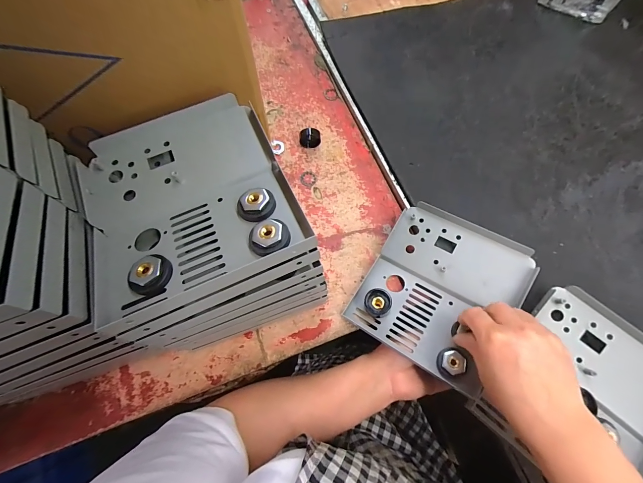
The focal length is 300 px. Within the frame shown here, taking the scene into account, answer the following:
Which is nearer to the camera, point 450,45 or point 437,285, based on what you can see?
point 437,285

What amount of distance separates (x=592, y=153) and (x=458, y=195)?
0.214 meters

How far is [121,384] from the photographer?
336 millimetres

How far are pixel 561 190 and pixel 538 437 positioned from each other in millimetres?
318

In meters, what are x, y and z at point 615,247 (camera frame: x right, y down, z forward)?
(0.362, 0.008, 0.368)

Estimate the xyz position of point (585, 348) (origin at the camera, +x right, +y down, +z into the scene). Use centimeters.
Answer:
(27.6, 11.1, 31.2)

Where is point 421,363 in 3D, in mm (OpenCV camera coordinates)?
(109, 132, 325)

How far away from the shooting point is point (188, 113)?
0.954 ft

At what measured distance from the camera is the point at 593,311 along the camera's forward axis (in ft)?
1.037

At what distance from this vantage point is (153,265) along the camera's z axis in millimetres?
219

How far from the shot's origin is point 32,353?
0.215m

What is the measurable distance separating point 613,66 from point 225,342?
744mm

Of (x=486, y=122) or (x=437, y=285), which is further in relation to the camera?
(x=486, y=122)

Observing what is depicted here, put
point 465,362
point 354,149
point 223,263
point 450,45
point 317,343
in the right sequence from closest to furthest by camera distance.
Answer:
point 223,263 < point 465,362 < point 317,343 < point 354,149 < point 450,45

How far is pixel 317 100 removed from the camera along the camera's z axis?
0.473 m

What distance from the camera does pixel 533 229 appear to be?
0.374 meters

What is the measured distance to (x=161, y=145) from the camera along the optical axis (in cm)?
28.2

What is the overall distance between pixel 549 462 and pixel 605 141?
448 millimetres

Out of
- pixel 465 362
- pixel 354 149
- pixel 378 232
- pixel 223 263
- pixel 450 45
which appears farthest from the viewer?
pixel 450 45

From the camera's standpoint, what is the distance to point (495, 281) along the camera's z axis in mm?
332

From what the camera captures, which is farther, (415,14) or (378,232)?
(415,14)

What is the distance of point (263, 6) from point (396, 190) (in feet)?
1.445

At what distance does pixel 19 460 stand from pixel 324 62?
642mm
